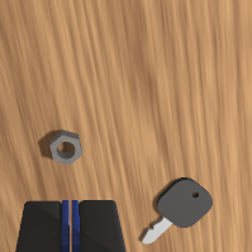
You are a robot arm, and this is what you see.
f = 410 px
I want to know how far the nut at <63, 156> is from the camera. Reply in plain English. The z-distance from the camera to the nut at <63, 156> is 8.8 inches.
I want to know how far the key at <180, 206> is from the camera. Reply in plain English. The z-distance from the camera to the key at <180, 206> is 9.6 inches.
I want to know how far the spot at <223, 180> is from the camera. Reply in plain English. The z-distance from the camera to the spot at <223, 180> is 9.7 inches.
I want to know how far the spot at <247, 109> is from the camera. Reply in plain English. The z-distance from the camera to the spot at <247, 109> is 9.1 inches.
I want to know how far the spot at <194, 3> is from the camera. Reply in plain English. The z-distance from the camera to the spot at <194, 3> is 8.2 inches.
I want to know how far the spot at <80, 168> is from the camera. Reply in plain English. The z-distance from the camera to the spot at <80, 168> is 9.1 inches.
